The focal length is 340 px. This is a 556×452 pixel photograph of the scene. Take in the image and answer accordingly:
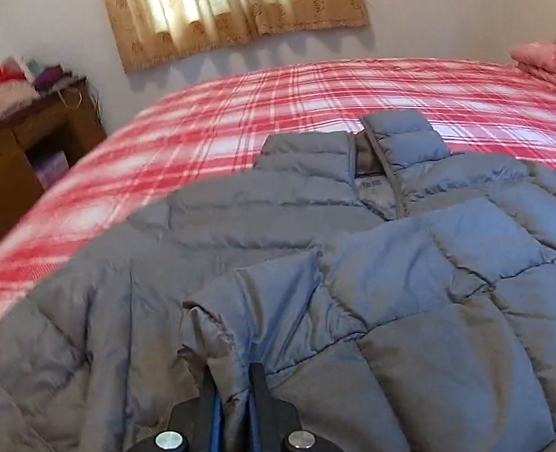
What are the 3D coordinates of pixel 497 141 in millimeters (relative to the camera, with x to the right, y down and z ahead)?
(308, -130, 391)

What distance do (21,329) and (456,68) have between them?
114.8 centimetres

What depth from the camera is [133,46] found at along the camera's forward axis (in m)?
1.705

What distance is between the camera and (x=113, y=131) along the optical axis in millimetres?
2059

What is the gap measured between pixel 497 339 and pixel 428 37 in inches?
82.67

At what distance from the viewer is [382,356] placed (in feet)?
0.455

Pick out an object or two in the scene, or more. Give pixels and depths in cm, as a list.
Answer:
- bed (203, 126): 60.5 cm
- grey puffer jacket (418, 259): 18.2 cm

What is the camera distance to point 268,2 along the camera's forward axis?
159.0 centimetres

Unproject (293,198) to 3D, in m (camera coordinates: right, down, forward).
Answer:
(0.013, -0.022, 0.273)

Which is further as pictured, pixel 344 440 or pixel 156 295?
pixel 156 295

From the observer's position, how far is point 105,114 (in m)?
1.995

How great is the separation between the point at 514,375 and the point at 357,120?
436mm

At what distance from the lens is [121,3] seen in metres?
1.541

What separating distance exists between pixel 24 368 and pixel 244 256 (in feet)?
0.547

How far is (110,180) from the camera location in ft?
1.535

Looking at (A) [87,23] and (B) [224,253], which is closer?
(B) [224,253]

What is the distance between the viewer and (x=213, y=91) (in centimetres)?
92.3

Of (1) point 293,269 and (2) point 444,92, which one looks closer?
(1) point 293,269
